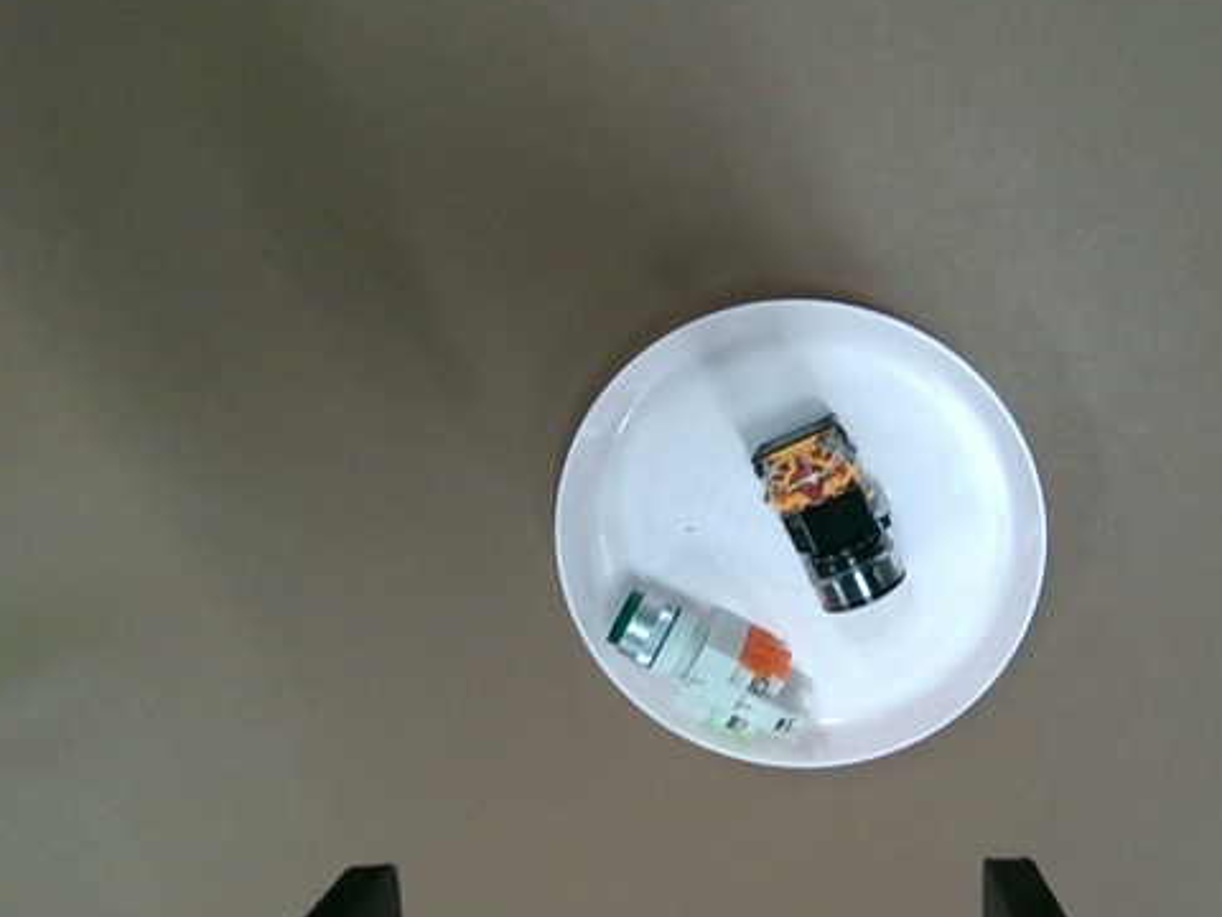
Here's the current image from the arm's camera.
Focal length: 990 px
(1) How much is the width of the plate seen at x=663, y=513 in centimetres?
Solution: 18.5 centimeters.
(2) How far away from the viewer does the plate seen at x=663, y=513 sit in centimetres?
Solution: 38.6 centimeters.
